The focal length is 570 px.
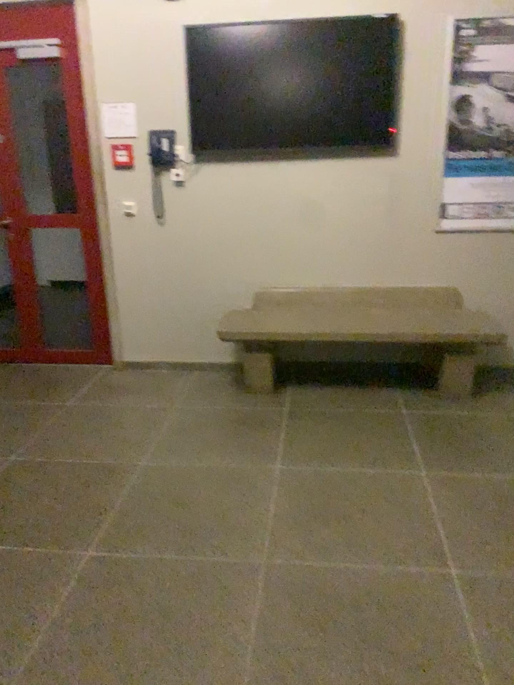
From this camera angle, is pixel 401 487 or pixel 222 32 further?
pixel 222 32

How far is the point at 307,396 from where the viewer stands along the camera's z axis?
359 centimetres

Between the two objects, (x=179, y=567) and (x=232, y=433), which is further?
(x=232, y=433)

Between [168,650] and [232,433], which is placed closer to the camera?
[168,650]

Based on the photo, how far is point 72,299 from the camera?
4.22 meters

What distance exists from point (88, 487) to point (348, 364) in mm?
1890

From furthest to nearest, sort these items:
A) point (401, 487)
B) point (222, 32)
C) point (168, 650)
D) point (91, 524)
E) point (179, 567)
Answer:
point (222, 32) → point (401, 487) → point (91, 524) → point (179, 567) → point (168, 650)

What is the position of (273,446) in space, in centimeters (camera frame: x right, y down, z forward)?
(9, 58, 296)

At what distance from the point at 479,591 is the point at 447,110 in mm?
2681

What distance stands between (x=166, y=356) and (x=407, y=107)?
2294 millimetres

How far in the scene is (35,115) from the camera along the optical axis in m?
3.79

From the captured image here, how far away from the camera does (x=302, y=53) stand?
11.0 ft

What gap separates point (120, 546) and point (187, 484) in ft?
1.56

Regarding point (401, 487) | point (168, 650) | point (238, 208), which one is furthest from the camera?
point (238, 208)

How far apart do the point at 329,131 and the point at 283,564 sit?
8.25ft

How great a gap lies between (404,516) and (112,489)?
1303 mm

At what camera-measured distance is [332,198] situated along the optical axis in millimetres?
3656

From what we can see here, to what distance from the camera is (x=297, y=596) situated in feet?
6.38

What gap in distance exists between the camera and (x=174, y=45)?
11.4 ft

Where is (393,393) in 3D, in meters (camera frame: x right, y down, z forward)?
(0.87, 0.37, 3.58)

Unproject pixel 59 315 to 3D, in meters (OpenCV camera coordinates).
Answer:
(-1.47, -0.14, 4.25)

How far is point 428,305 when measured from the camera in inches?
143

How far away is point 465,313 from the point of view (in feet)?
11.8
